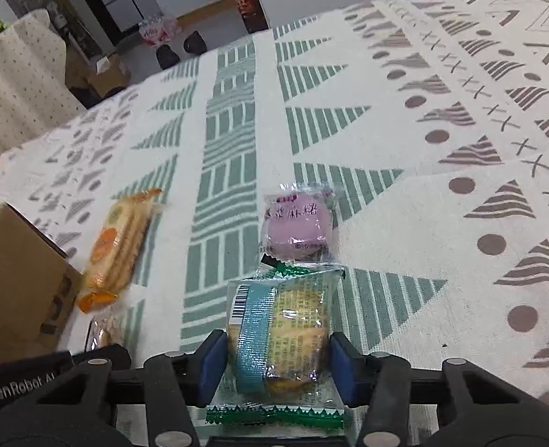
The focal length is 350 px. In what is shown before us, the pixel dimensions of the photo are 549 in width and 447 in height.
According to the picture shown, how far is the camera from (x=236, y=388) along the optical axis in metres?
0.126

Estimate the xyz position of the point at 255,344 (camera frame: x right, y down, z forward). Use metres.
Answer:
(-0.007, 0.046, 0.129)

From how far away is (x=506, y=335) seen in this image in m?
0.136

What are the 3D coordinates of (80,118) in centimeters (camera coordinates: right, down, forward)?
(-34.1, -19.1, 54.0)

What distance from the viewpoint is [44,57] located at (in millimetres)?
732

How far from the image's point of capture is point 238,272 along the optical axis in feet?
0.709

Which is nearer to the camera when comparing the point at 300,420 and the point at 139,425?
the point at 300,420

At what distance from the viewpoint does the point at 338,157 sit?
0.251m

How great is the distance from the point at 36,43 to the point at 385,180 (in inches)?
38.38

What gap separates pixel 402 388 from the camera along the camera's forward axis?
7.3 cm

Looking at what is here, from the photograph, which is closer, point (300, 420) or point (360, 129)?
point (300, 420)

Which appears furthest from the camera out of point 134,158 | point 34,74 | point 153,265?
point 34,74

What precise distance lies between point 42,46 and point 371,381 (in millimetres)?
1055

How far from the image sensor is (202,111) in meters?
0.372

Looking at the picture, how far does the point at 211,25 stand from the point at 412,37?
7.034 feet

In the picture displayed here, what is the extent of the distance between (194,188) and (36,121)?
725mm

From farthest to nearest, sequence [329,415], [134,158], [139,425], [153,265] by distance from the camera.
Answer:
[134,158] → [153,265] → [139,425] → [329,415]

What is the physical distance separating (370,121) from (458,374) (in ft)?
0.735

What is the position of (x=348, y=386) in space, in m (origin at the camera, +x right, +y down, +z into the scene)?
(0.022, 0.047, 0.095)

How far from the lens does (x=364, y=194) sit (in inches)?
8.74

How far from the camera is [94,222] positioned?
31.2 cm

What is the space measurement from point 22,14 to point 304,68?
117.65 inches

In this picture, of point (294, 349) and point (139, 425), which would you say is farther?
point (139, 425)
